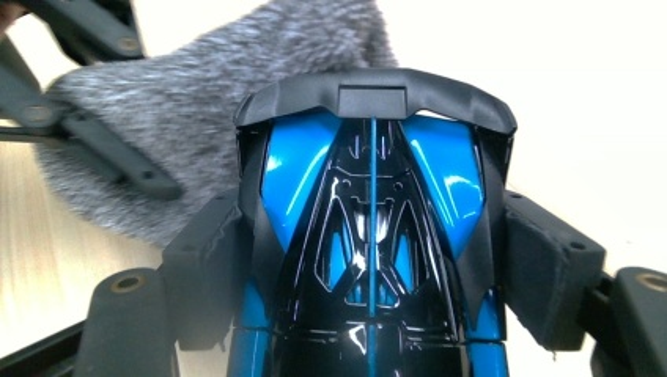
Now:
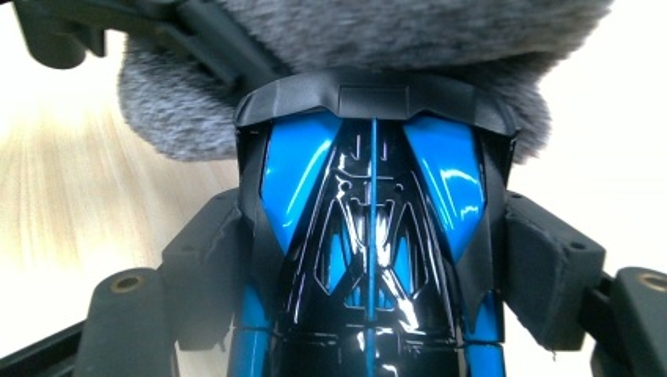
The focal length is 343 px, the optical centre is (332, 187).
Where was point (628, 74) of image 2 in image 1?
[611, 46]
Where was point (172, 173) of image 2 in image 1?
hidden
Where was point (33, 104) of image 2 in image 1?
hidden
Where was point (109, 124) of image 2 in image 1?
hidden
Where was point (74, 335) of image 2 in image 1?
on the gripper
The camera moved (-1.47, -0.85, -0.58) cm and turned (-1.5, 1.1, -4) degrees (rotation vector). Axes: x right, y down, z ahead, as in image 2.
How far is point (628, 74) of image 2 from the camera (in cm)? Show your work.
In image 1: (611, 46)
Lens distortion: small
Corrected for the turn = (611, 46) rotated by (1.5, -1.1, 4) degrees = (612, 57)
Shift in y = 57 − 74 = -17 px
Pixels from centre = 57 − 187 = -130 px
Depth = (focal length × move down − pixels from centre × move ahead) / shift = (343 × (-0.85) − (-130) × (-0.58)) / (-17) = (-291.55 − 75.4) / (-17) = -366.95 / (-17) = 21.6 cm
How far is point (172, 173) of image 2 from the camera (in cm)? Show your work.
In image 1: hidden, so can't triangulate
Depth ≈ 20.7 cm
